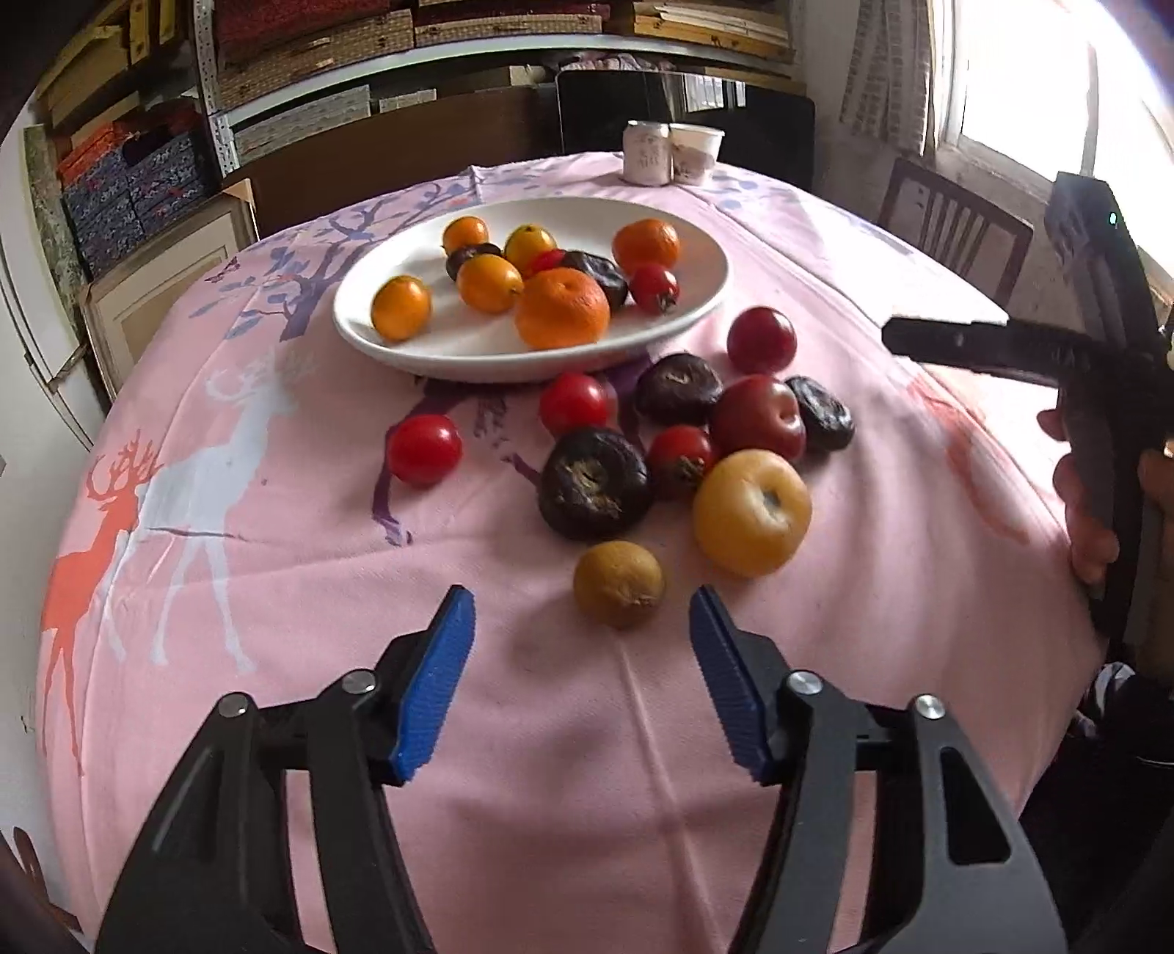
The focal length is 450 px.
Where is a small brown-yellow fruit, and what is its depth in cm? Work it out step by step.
Location: (617, 577)
Edge pixels: (578, 563), (659, 604)
Apparent span = √((659 - 578)² + (604 - 563)²) = 91 px
Physical span ≈ 2.8 cm
Depth = focal length · physical span / apparent span = 450 · 2.8 / 91 = 13.8 cm
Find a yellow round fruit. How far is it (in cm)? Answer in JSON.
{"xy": [401, 306], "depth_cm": 22.6}
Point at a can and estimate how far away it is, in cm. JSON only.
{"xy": [646, 140], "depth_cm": 44.8}
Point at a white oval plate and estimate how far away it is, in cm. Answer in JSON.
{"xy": [462, 343], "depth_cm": 24.3}
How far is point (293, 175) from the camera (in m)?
0.800
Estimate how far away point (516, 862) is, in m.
0.091
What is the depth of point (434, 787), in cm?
10.7
